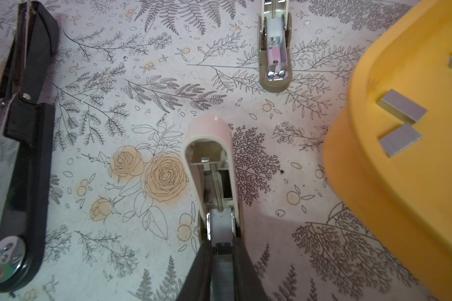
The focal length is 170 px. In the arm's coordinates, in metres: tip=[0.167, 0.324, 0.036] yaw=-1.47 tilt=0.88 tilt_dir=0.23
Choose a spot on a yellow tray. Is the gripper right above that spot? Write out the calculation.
Yellow tray: pixel (408, 194)
Going straight down, the gripper lands at: (220, 249)
Error right in the picture: about 0.070 m
Error up in the picture: about 0.019 m
Picture right, in the arm's axes = (cos(yaw), sin(yaw)) = (cos(-1.47), sin(-1.47)) = (0.101, -0.995)
Picture up, in the arm's axes = (-sin(yaw), cos(yaw)) = (0.995, 0.101)
Move = error right * picture right + error up * picture up = 0.070 * (0.101, -0.995) + 0.019 * (0.995, 0.101) = (0.026, -0.068) m
Goal = tip + move = (0.167, 0.324) + (0.026, -0.068) = (0.193, 0.256) m
Length of the move = sqrt(0.026^2 + (-0.068)^2) = 0.073 m
Lined up (within 0.02 m)? 0.073 >= 0.02, so no
